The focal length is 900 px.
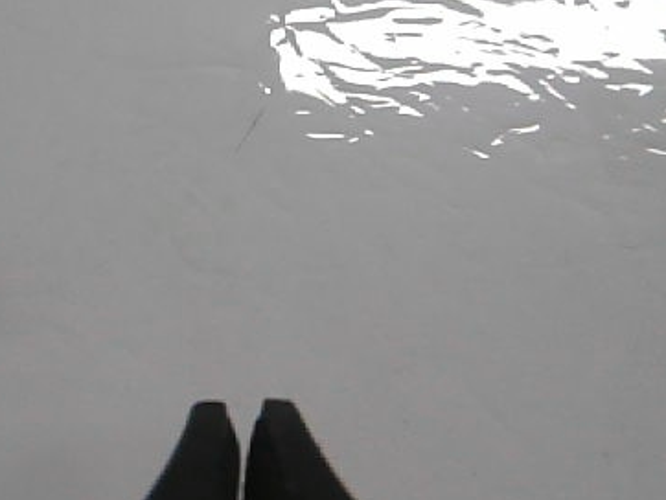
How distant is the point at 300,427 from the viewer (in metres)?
0.107

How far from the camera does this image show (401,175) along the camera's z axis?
0.293 m

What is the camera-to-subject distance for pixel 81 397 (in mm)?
265

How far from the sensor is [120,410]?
26.7 centimetres

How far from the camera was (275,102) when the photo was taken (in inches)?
11.55

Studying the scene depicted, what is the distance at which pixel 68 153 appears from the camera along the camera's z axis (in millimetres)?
282

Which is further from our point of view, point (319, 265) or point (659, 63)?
point (659, 63)

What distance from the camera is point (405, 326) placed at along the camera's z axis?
0.282 meters

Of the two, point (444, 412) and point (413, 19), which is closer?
point (444, 412)

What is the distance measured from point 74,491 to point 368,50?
16.7 centimetres

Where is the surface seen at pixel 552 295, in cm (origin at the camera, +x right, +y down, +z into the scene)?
(6.7, 1.4, 29.0)

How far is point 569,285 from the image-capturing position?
0.954 feet

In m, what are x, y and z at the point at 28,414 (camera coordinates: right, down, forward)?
(-0.090, 0.049, 0.263)

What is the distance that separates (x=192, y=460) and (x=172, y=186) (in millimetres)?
196

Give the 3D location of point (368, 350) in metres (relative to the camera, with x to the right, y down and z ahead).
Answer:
(0.011, 0.030, 0.279)

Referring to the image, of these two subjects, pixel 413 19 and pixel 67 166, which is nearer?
pixel 67 166

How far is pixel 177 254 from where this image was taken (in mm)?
278

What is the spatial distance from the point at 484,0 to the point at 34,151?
0.159 m

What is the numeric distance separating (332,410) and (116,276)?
0.077 m

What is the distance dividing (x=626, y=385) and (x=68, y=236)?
17.5 centimetres

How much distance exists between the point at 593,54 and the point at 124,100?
0.509 ft
